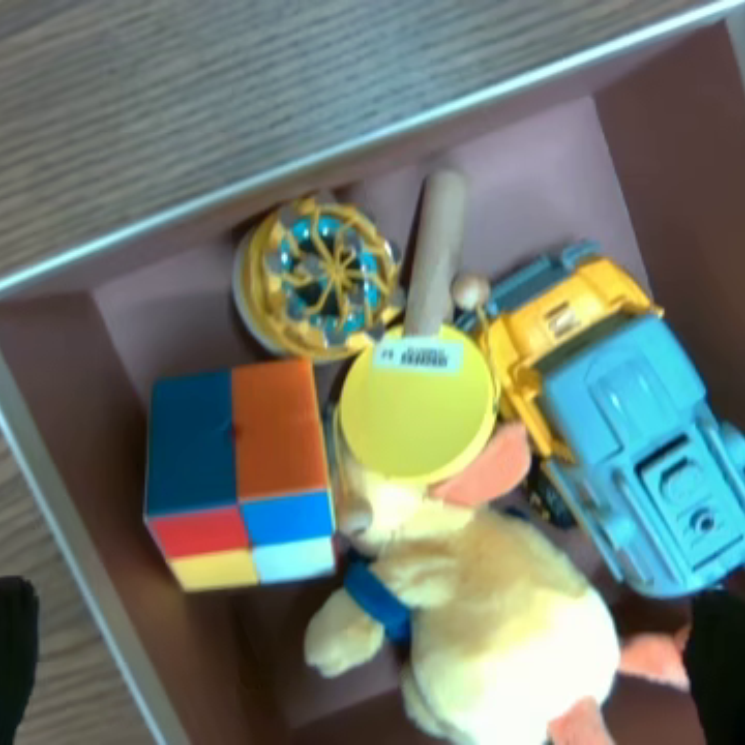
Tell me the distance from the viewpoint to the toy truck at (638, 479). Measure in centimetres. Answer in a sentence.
Measured from the camera, the toy truck at (638, 479) is 18.2 centimetres away.
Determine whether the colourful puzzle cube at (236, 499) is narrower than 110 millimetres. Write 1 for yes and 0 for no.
1
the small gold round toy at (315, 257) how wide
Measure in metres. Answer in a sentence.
The real width of the small gold round toy at (315, 257) is roughly 0.048 metres.
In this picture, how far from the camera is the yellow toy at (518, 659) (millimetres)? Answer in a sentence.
Seen from the camera, the yellow toy at (518, 659) lies at a depth of 187 millimetres.
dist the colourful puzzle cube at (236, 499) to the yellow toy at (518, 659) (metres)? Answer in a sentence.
A string stretched from the colourful puzzle cube at (236, 499) to the yellow toy at (518, 659) would measure 0.090 metres.
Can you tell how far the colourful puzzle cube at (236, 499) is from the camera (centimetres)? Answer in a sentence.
The colourful puzzle cube at (236, 499) is at a depth of 17.7 centimetres.
